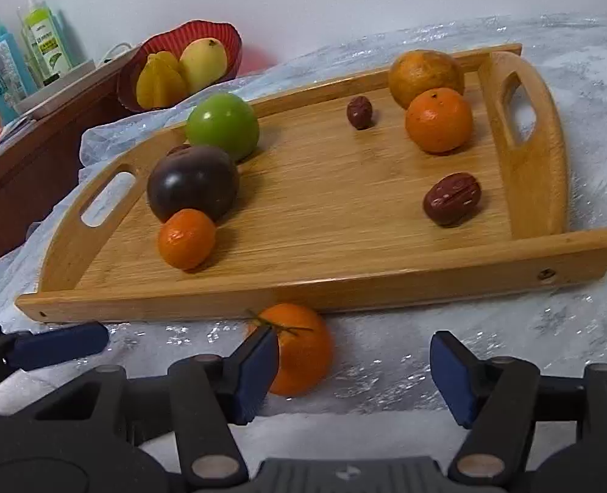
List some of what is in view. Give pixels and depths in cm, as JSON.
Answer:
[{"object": "tangerine", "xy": [304, 351], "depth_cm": 18.3}, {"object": "wooden tray", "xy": [532, 259], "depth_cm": 16.1}]

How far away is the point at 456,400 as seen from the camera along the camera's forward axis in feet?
0.322

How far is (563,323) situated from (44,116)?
73.0 cm

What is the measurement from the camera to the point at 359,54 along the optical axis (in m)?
0.560

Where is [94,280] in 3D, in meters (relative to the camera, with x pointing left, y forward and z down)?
(0.158, 0.316, 0.026)

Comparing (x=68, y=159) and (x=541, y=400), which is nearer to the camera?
(x=541, y=400)

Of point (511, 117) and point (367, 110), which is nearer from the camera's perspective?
point (511, 117)

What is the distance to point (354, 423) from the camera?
0.166 m

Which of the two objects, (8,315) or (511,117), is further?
(8,315)

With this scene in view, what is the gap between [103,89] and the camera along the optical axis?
679mm

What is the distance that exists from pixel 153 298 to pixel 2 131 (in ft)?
1.999

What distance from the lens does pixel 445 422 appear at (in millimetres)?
150

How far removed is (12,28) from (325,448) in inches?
37.42

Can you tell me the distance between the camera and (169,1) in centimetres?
75.6

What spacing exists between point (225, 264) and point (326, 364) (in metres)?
0.104

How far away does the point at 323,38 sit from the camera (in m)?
0.733

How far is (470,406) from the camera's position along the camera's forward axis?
0.290 ft

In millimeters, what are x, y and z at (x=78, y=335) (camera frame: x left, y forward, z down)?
(125, 226, 49)
